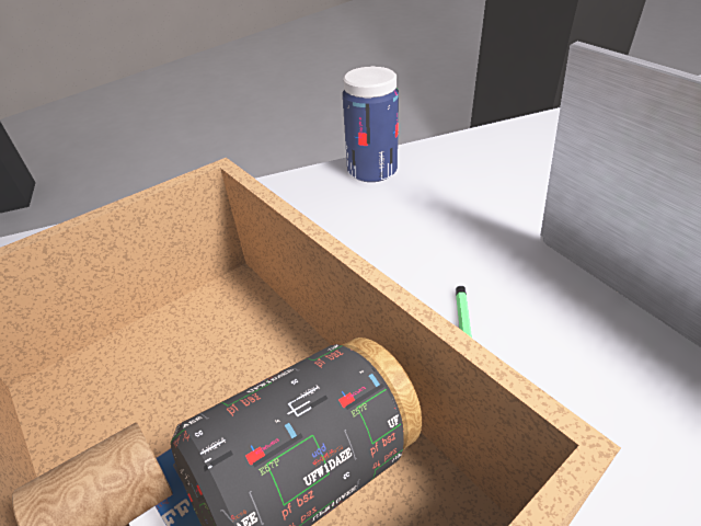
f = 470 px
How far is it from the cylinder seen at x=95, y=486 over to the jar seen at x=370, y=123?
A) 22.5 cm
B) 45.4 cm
B) 45.4 cm
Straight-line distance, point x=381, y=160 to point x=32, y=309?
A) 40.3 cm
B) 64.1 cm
A) 40.3 cm
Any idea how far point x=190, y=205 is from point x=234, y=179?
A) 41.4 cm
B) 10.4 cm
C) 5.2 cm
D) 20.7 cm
C) 5.2 cm
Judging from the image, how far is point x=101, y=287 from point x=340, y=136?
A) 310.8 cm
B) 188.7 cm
B) 188.7 cm
